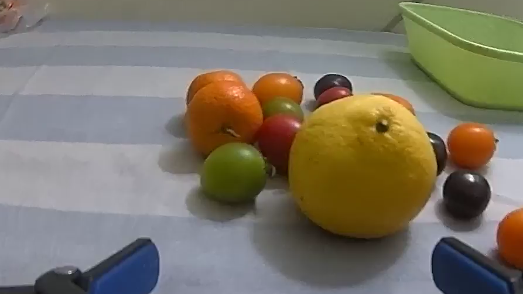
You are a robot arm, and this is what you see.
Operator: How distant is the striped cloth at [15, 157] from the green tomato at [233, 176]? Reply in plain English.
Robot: The vector from the green tomato at [233, 176] to the striped cloth at [15, 157] has a length of 5.3 inches.
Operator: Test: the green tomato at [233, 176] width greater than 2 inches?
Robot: no
